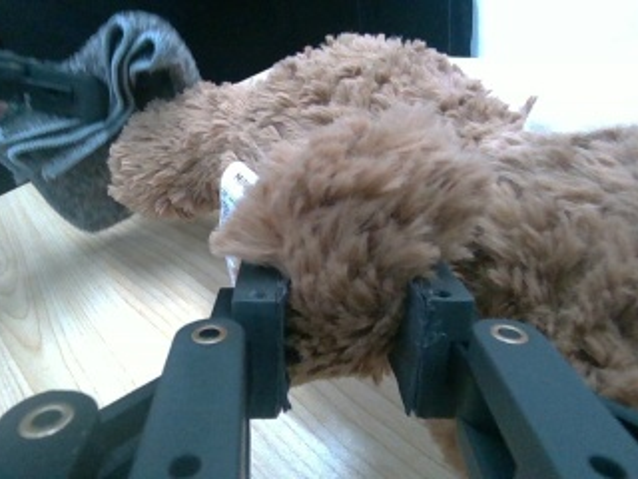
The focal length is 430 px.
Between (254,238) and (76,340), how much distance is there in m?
0.210

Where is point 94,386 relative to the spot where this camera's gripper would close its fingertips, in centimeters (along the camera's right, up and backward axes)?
(-11.6, -6.6, -9.9)

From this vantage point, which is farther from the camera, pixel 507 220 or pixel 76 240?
pixel 76 240

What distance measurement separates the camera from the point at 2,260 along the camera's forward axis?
1.093ft

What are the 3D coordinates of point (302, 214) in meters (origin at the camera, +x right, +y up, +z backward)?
(-0.003, 0.005, -0.084)

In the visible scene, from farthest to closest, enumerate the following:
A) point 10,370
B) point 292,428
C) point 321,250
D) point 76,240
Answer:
1. point 76,240
2. point 10,370
3. point 292,428
4. point 321,250

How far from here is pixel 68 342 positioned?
24.1 centimetres

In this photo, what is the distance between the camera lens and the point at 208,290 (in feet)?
0.844

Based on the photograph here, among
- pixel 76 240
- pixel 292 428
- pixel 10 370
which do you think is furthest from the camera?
pixel 76 240

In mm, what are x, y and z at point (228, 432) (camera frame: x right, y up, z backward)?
(-10, -22, -49)

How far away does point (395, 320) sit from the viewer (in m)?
0.086

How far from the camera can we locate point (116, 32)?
234 mm

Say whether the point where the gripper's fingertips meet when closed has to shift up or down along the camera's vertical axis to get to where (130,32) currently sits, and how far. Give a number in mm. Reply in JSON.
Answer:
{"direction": "up", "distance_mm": 122}

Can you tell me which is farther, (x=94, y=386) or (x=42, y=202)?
(x=42, y=202)

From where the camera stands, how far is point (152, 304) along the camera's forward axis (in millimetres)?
256

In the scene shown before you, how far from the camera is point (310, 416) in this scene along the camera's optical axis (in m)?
0.180

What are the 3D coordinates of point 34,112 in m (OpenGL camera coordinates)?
(-0.161, 0.072, -0.236)

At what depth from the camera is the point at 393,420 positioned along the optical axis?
0.565 ft

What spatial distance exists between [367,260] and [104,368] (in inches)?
7.64

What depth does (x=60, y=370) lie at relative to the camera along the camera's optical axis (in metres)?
0.225

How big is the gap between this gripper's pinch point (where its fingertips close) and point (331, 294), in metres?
0.029

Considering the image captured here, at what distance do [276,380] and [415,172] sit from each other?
0.047 m

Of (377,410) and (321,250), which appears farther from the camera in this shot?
(377,410)

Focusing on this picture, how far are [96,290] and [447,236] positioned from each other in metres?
0.260

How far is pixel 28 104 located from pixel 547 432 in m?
0.280

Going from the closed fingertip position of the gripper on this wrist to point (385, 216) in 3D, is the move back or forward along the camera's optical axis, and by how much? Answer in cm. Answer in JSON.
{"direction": "back", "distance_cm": 2.9}
